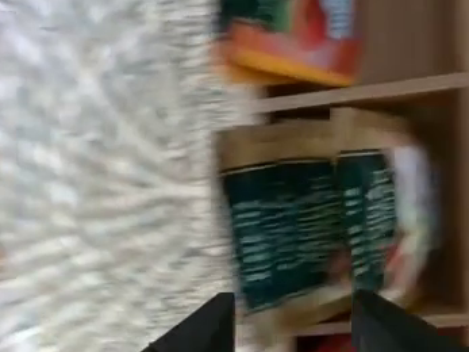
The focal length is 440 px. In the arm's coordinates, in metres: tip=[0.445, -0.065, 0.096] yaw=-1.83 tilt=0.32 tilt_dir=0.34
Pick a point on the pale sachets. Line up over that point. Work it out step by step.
Pale sachets: pixel (293, 226)
Where the gripper would land: (306, 289)
Error right in the image: about -0.004 m
Error up in the image: about 0.020 m
Image right, in the arm's axes = (cos(yaw), sin(yaw)) = (cos(-1.83), sin(-1.83)) = (-0.256, -0.967)
Image up, in the arm's axes = (-sin(yaw), cos(yaw)) = (0.967, -0.256)
Move = error right * image right + error up * image up = -0.004 * (-0.256, -0.967) + 0.020 * (0.967, -0.256) = (0.020, -0.001) m
Target = tip + move = (0.445, -0.065) + (0.020, -0.001) = (0.465, -0.066) m
Distance to move = sqrt(0.020^2 + (-0.001)^2) = 0.02002 m
Lined up before moving (within 0.02 m)? 0.02002 >= 0.02, so no
